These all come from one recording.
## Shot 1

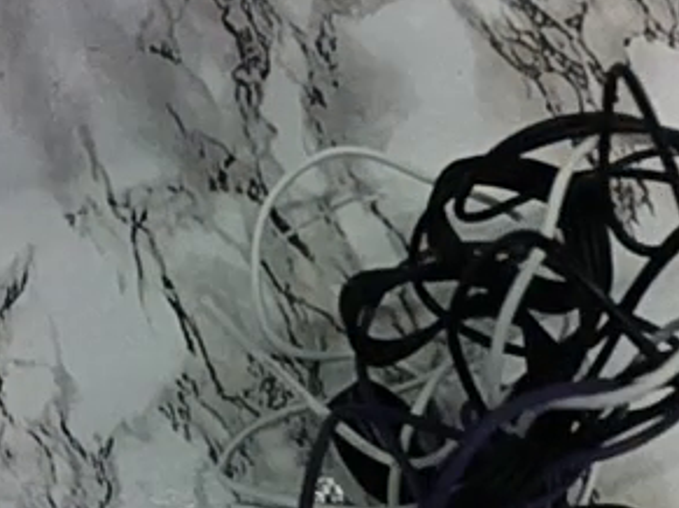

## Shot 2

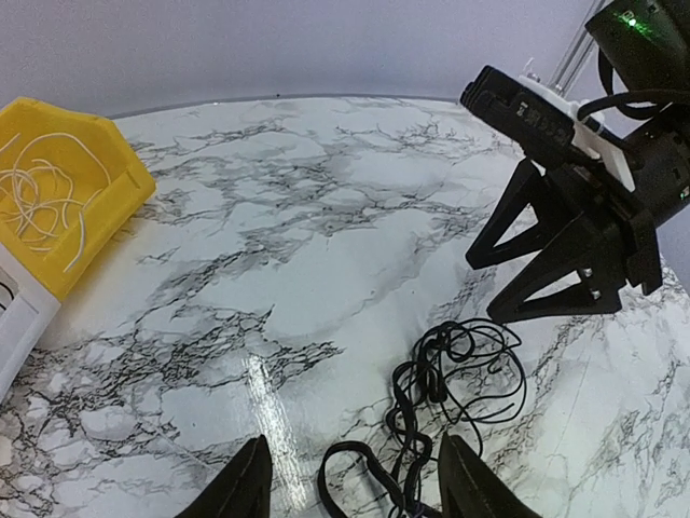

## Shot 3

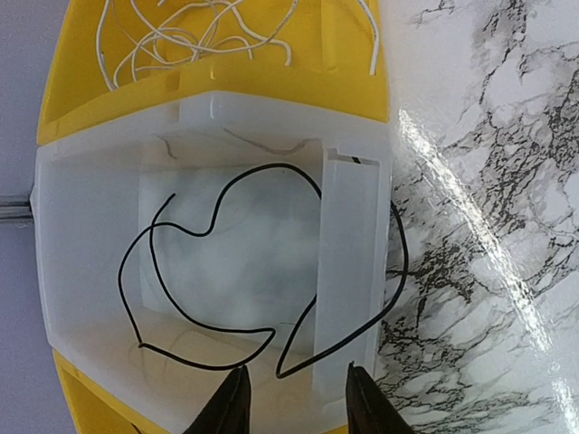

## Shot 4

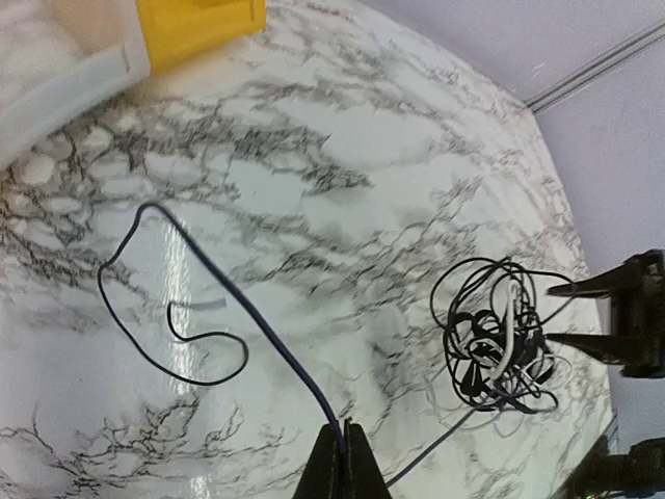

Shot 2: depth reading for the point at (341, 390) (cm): 22.9
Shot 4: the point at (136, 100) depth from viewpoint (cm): 20.9
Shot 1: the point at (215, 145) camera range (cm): 17.2
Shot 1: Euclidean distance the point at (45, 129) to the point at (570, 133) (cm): 11.3
